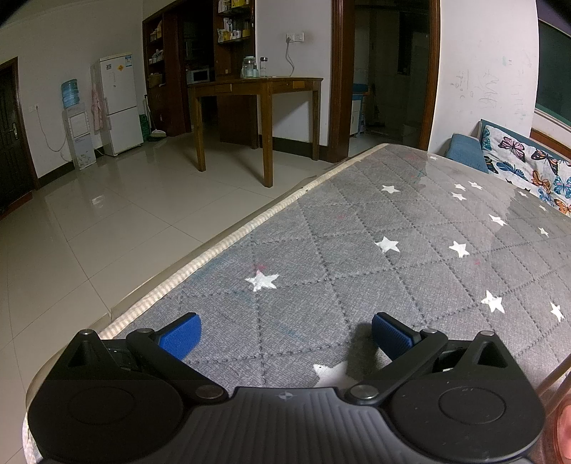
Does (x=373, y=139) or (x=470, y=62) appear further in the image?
(x=373, y=139)

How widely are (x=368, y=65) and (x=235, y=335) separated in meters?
4.37

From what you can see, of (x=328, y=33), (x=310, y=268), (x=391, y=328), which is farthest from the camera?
(x=328, y=33)

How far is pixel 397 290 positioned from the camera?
18.2 cm

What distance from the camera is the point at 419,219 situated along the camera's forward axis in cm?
26.2

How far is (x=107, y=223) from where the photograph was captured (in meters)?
1.51

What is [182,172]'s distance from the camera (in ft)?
7.09

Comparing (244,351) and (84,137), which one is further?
(84,137)

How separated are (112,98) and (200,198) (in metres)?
2.42

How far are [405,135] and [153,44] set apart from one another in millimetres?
3986

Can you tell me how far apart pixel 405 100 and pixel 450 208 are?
3.98 meters

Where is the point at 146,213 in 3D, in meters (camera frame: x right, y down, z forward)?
(-0.960, -0.270, 1.602)

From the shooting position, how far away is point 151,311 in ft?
0.54

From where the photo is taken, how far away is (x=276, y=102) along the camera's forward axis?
7.447 ft

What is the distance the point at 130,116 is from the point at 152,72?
1032 millimetres

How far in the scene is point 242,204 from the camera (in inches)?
65.49

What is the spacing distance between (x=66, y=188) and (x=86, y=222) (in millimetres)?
1292

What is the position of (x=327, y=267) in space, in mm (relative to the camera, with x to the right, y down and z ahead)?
(31, 11, 203)

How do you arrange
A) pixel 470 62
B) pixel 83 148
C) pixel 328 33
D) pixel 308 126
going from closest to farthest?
pixel 470 62 < pixel 328 33 < pixel 308 126 < pixel 83 148

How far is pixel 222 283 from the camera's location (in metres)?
0.19

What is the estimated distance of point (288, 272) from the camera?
19.8cm

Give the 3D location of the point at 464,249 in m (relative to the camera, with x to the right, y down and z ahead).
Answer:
(0.174, -0.003, 0.221)

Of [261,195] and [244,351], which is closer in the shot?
[244,351]
